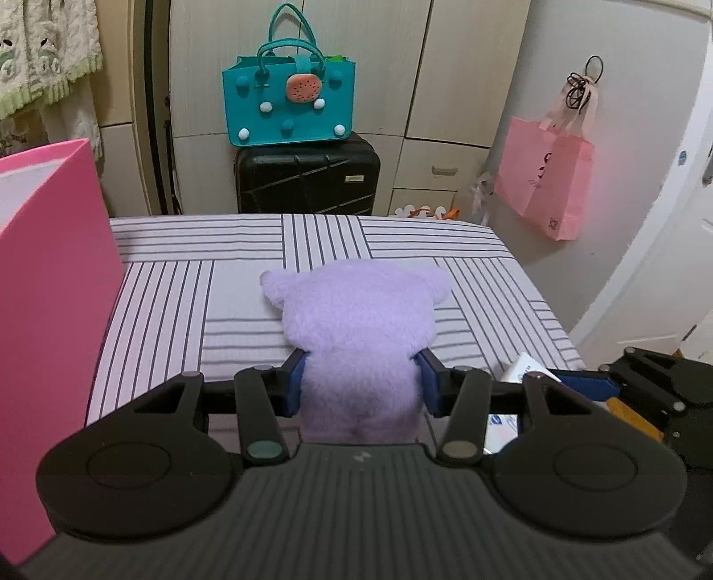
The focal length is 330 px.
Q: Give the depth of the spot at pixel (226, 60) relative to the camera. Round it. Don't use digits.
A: sixty-eight centimetres
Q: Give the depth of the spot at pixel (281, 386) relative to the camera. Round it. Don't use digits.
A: eleven centimetres
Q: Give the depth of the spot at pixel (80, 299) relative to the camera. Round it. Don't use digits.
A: fourteen centimetres
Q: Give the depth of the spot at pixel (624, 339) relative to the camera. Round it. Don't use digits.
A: eighty-two centimetres
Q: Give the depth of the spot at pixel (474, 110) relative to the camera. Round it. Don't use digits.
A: ninety-five centimetres
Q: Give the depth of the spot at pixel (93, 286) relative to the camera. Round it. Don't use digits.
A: sixteen centimetres
